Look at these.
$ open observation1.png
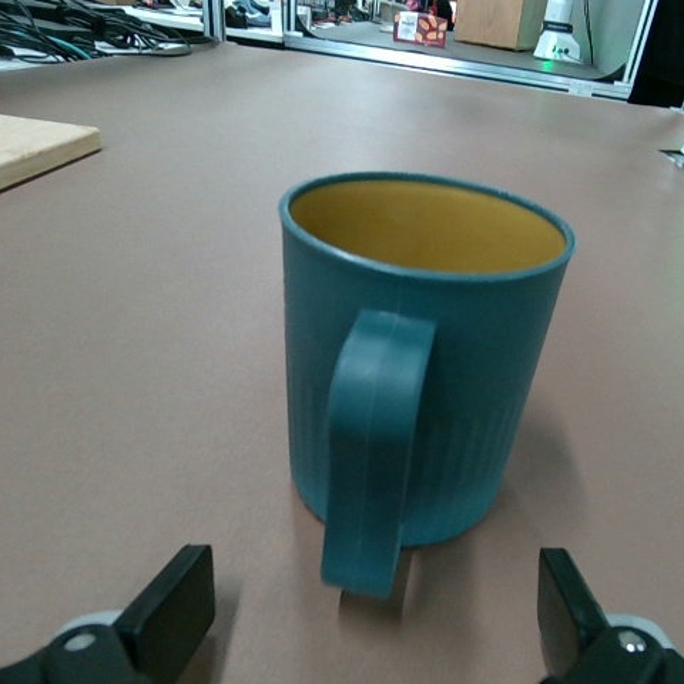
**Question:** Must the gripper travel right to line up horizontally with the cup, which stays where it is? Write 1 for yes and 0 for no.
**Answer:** 1

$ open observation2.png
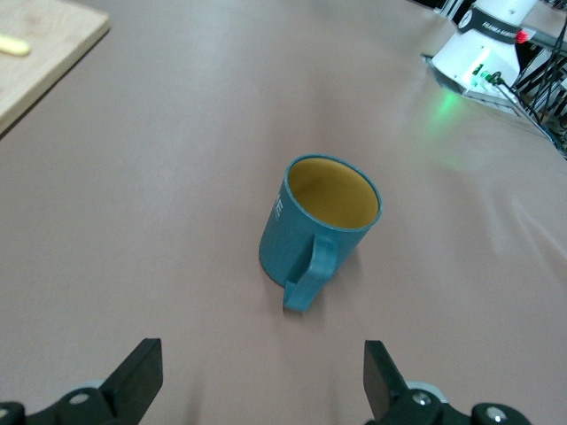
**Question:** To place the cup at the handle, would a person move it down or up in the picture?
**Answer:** down

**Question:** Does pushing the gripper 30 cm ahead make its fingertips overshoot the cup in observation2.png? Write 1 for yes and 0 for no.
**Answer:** 1

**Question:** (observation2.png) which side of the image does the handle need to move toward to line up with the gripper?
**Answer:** left

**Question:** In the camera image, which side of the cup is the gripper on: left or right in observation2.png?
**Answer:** left

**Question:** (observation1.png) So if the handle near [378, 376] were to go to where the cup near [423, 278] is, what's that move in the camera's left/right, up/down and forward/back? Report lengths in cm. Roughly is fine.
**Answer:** 1 to the right, 2 up, 1 forward

